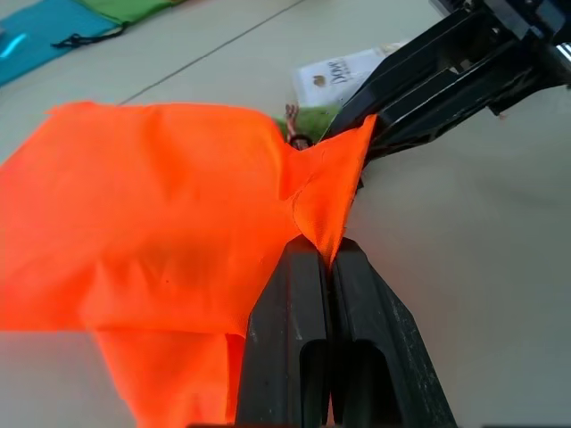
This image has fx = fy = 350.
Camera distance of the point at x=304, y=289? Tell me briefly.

The camera sees the point at x=304, y=289 at a depth of 7.1 centimeters.

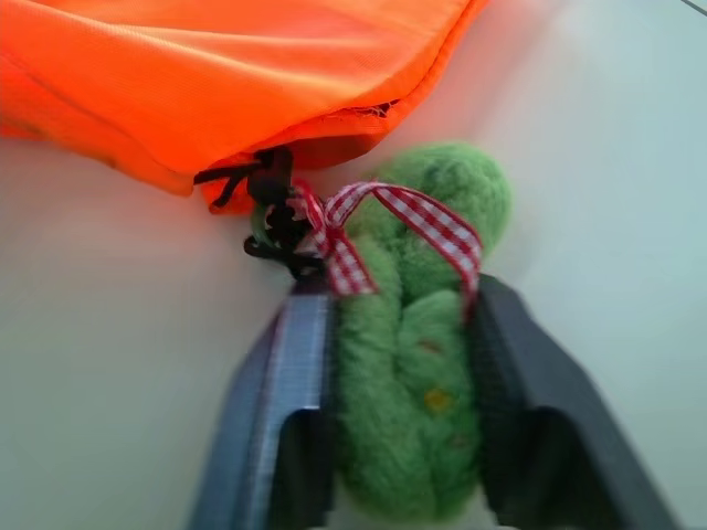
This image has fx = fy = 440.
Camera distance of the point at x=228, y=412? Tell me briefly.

The camera sees the point at x=228, y=412 at a depth of 6.3 centimeters.

